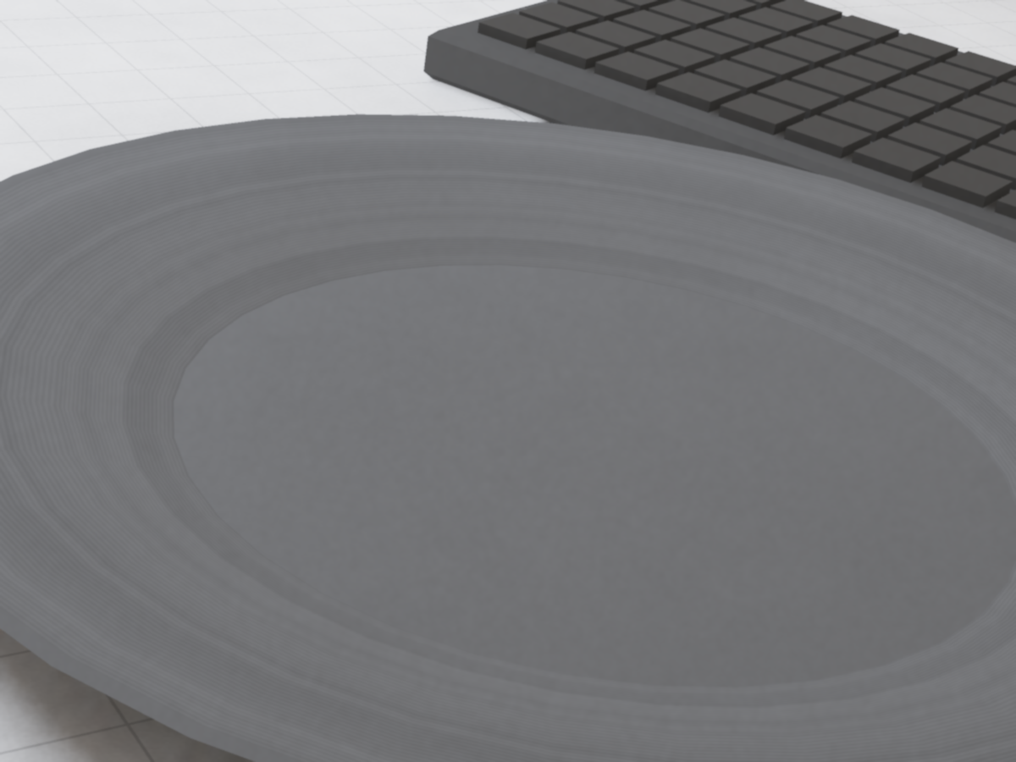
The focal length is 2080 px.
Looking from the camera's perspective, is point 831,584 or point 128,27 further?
point 128,27

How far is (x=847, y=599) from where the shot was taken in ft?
1.12

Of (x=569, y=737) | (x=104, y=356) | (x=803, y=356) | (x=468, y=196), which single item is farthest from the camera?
(x=468, y=196)

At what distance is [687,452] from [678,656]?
2.68 inches

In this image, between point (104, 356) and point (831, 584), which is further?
point (104, 356)

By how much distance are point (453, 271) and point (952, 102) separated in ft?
0.60

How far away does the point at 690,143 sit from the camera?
1.713ft

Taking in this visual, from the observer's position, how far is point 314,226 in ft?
1.45

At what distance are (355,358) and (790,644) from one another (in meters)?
0.11

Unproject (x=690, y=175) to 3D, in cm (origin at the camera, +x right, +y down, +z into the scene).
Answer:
(4.2, -4.8, 48.3)

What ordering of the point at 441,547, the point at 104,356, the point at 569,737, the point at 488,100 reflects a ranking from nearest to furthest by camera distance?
the point at 569,737, the point at 441,547, the point at 104,356, the point at 488,100

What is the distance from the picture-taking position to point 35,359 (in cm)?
36.5

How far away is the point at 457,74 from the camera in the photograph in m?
0.56

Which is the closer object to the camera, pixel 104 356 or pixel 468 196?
pixel 104 356

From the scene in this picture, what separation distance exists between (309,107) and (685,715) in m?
0.27

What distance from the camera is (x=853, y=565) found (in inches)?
13.91

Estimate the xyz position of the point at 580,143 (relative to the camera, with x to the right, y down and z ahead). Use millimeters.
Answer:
(17, -56, 488)

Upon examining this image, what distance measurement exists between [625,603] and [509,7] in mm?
340

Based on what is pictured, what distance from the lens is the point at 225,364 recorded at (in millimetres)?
388

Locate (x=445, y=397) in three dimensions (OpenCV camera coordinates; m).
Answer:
(-0.012, 0.003, 0.389)

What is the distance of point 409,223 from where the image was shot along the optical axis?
0.45 meters

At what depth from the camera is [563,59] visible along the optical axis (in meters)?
0.55

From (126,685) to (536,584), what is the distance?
0.269 ft
